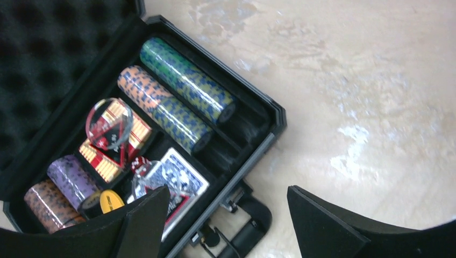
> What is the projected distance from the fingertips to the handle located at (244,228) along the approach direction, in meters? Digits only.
0.035
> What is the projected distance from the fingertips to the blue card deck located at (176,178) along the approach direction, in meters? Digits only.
0.083
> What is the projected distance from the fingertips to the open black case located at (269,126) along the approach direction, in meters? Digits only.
0.105
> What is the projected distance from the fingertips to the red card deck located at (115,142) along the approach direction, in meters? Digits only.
0.121
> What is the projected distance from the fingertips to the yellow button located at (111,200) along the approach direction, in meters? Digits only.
0.075
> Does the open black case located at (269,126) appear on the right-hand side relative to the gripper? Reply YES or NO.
YES.
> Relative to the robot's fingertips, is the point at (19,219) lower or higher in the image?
Lower.
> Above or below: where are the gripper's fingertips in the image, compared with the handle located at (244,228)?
Above.
